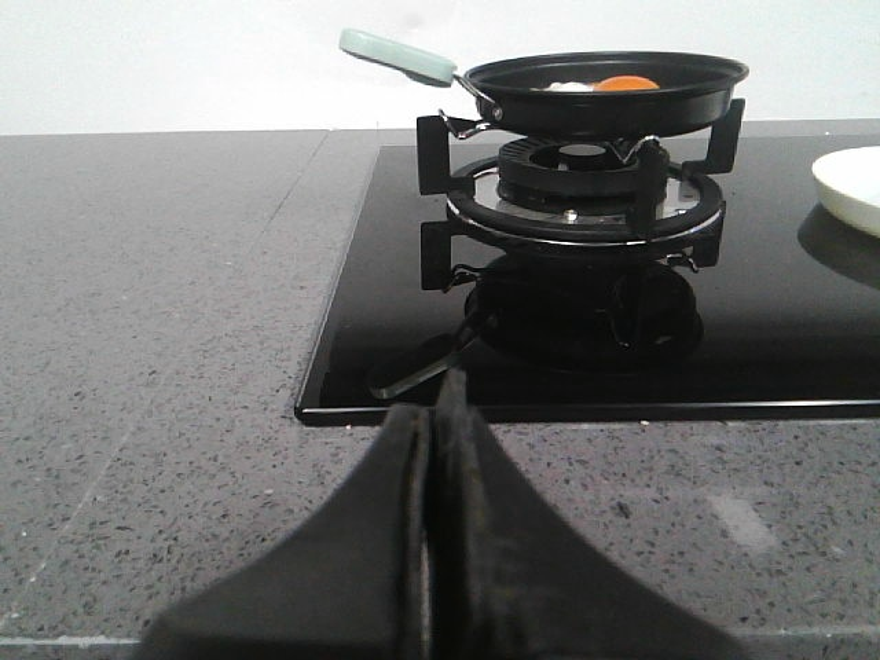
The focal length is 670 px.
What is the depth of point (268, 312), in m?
0.328
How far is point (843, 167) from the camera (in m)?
0.459
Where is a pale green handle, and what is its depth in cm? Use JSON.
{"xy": [396, 54], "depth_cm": 34.8}
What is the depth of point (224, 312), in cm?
32.9
